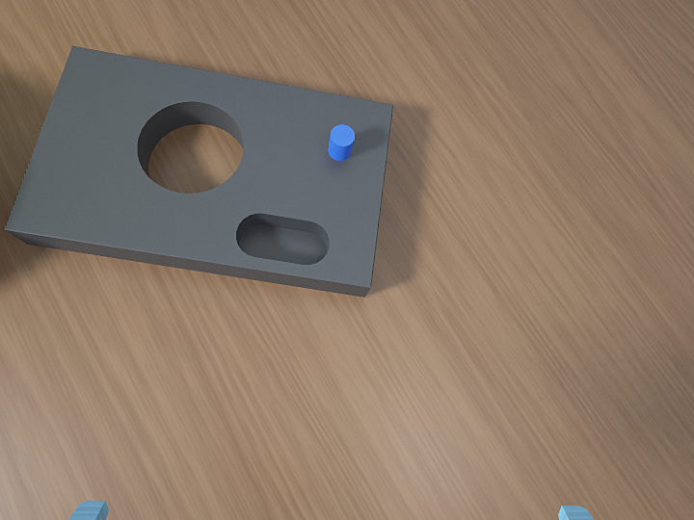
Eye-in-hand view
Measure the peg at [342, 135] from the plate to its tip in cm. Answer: 1.4
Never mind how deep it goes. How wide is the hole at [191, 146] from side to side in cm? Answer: 4.8
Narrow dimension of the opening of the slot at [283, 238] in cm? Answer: 2.1
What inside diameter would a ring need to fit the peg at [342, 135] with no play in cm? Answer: 1.1
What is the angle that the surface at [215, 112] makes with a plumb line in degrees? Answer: 1
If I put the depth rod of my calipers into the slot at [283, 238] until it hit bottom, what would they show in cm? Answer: 1.4
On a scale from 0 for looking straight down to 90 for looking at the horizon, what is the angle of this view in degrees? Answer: 18
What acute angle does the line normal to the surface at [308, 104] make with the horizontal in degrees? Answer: 90
